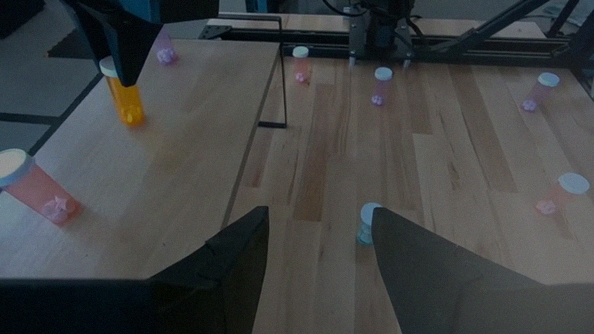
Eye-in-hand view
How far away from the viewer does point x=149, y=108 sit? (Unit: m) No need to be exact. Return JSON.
{"result_m": 0.31}
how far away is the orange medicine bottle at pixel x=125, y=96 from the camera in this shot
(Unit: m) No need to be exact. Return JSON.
{"result_m": 0.28}
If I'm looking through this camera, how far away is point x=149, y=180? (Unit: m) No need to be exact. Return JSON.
{"result_m": 0.25}
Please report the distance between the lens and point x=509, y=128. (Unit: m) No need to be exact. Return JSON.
{"result_m": 0.48}
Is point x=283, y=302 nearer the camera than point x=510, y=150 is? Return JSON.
{"result": true}
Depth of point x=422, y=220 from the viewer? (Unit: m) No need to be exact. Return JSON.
{"result_m": 0.39}
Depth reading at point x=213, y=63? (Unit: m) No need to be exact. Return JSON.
{"result_m": 0.36}
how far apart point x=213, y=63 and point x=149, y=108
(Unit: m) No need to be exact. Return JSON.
{"result_m": 0.09}
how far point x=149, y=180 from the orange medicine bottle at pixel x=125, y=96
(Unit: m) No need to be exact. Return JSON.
{"result_m": 0.09}
